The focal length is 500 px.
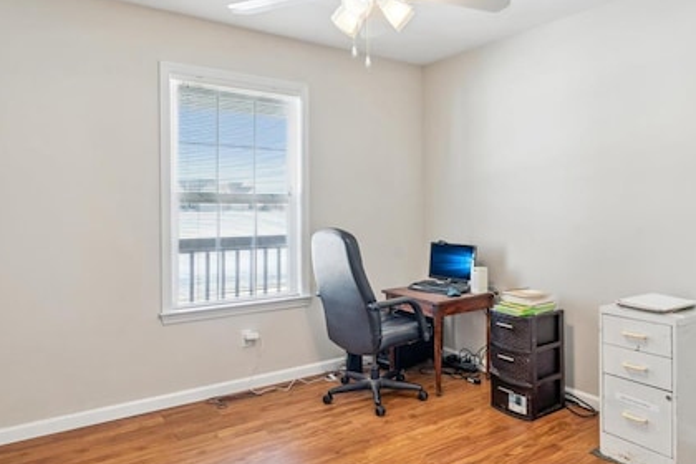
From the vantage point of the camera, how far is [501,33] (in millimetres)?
3404

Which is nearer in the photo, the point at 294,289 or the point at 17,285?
the point at 17,285

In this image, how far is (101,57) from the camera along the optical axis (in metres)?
3.08

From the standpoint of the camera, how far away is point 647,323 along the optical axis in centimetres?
225

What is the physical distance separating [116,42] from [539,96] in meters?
2.67

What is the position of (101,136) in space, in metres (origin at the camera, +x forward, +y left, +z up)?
(3.11, 1.42, 0.56)

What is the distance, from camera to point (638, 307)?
2.31m

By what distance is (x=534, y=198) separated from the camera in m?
3.35

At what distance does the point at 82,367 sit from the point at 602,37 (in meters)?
3.62

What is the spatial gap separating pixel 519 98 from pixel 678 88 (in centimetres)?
109

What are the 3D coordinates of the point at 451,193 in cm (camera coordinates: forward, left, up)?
(406, -86, 32)

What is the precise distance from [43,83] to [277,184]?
1473 millimetres

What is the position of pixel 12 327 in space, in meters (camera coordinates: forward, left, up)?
(2.96, 1.76, -0.50)

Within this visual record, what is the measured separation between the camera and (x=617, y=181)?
2.82m

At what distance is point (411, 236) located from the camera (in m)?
4.30

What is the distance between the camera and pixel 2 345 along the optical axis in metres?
2.95

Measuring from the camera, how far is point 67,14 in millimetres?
2977

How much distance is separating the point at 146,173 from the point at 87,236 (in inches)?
19.1

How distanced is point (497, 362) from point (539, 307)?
42 cm

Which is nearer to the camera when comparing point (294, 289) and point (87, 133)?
point (87, 133)

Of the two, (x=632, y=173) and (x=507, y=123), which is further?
(x=507, y=123)
